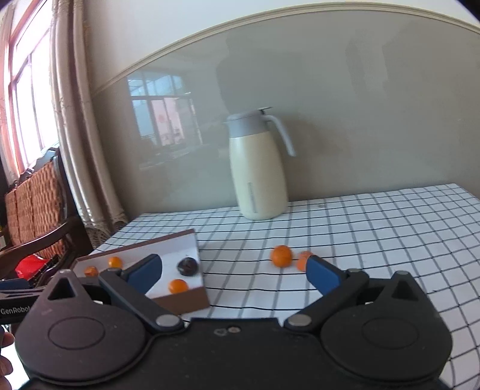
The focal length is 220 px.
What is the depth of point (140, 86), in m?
0.648
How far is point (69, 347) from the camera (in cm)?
3.6
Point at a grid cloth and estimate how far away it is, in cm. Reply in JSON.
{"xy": [425, 232], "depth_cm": 32.2}
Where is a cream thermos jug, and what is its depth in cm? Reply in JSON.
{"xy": [255, 164], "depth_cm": 51.3}
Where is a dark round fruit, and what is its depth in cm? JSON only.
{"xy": [187, 267], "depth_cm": 39.9}
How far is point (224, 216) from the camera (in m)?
0.630
